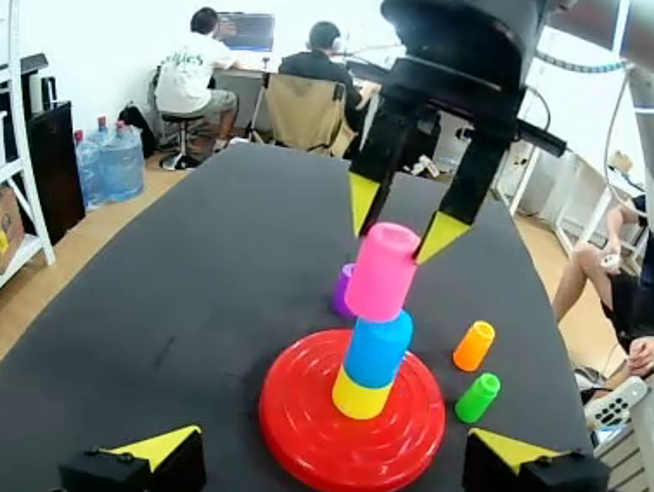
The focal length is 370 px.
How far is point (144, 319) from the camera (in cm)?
36.8
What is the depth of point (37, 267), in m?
1.347
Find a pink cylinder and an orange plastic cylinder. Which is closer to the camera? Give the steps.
Pink cylinder: pixel (383, 274), depth ≈ 21.4 cm
Orange plastic cylinder: pixel (476, 343), depth ≈ 36.9 cm
Comparison: 21.4 < 36.9
Closer: pink cylinder
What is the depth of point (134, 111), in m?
2.253
